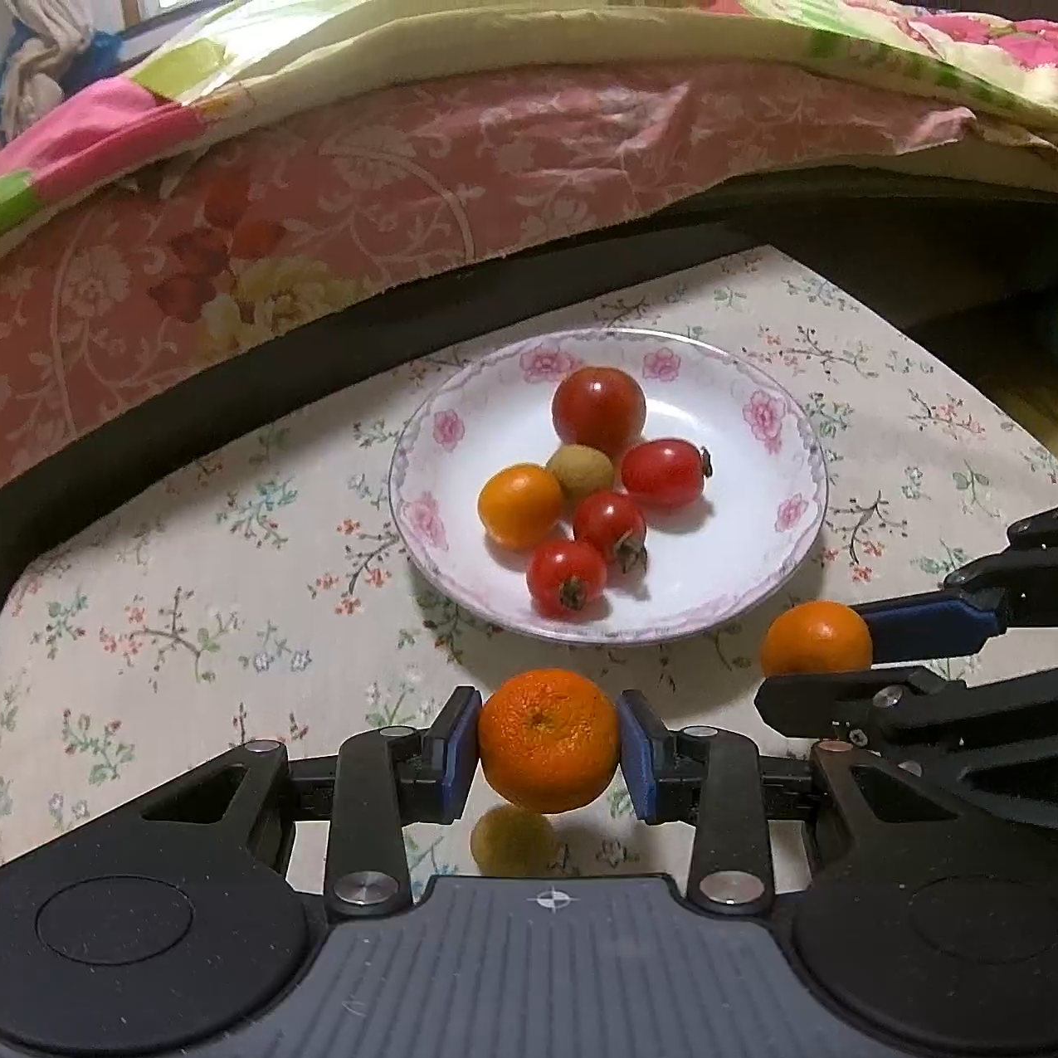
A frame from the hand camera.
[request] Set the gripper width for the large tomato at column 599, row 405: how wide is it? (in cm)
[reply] About 4.2 centimeters across.
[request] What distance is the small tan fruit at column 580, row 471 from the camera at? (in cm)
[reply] About 24.8 centimeters from the camera.
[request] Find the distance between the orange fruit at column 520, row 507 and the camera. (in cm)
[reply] Approximately 23.8 centimeters.
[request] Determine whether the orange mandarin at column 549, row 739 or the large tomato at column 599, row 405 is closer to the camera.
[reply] The orange mandarin is closer to the camera.
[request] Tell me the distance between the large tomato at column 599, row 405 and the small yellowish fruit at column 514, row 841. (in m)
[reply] Around 0.175 meters.
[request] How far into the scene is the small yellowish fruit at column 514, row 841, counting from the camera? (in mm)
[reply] About 175 millimeters from the camera.
